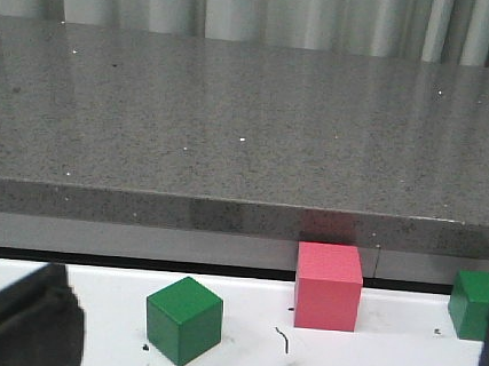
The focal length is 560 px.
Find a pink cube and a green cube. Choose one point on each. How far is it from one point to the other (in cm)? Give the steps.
Pink cube: pixel (330, 268), depth ≈ 53.0 cm
Green cube: pixel (184, 311), depth ≈ 47.5 cm
Difference in the image plane ≈ 12.9 cm
Depth difference = 53.0 − 47.5 = 5.5 cm
Distance = √(difference in the image plane² + depth difference²) = √(12.9² + 5.5²) = 14.0 cm
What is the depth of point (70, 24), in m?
1.086
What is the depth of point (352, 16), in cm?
111.9
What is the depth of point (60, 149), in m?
0.616
